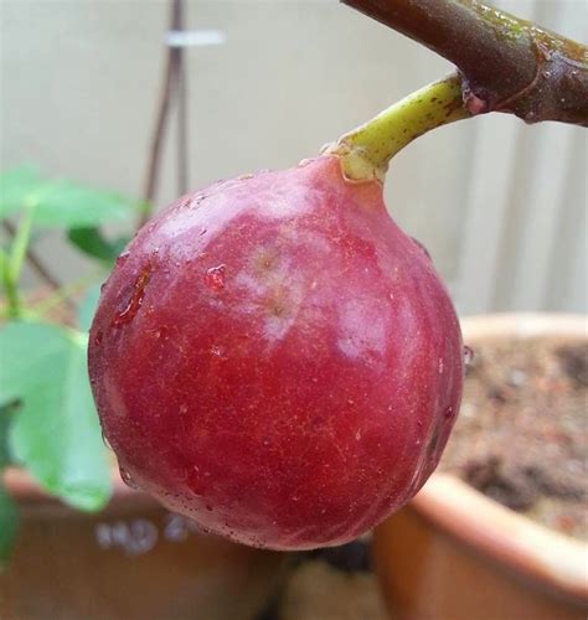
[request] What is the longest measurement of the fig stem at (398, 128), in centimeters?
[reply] Around 2.0 centimeters, longest side.
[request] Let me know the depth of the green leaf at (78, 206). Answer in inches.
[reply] Depth: 21.9 inches.
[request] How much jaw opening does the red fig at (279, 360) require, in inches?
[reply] It measures about 1.9 inches.
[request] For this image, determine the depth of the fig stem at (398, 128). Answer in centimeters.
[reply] The camera is 19.6 centimeters from the fig stem at (398, 128).
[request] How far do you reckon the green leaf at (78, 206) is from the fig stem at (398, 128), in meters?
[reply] The distance is about 0.373 meters.
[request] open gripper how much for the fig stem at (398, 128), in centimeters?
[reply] I'd estimate 0.6 centimeters.
